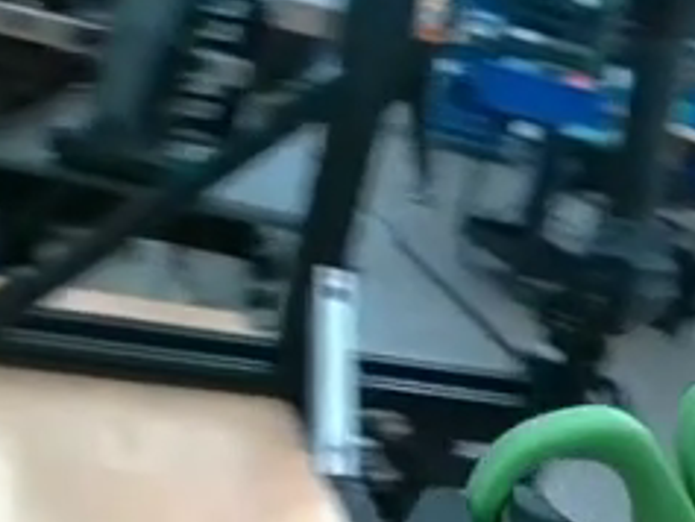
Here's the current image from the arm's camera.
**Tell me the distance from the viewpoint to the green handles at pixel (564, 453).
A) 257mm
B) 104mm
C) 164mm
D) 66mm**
B

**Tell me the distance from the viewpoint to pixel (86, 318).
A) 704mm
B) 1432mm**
A

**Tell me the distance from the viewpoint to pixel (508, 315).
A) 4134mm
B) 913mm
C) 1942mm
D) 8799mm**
A

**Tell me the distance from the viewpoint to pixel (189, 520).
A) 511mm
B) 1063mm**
A

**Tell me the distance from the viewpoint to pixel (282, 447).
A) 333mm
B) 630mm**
B

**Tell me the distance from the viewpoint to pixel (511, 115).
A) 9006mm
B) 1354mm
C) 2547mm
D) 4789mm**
D

